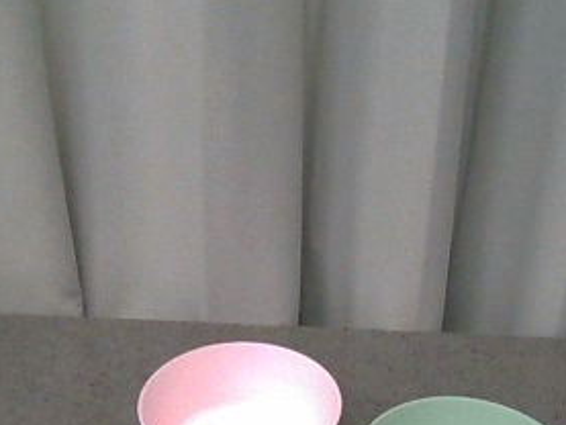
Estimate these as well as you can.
[INFO] the point at [491, 99] depth from viewpoint: 59 centimeters
[INFO] viewer distance to the point at [7, 233]: 61 centimeters
[INFO] camera range to the point at [199, 409]: 51 centimeters
[INFO] d(the point at [491, 99], the point at [7, 233]): 37 centimeters
[INFO] sensor-to-point at [481, 113] distance: 60 centimeters
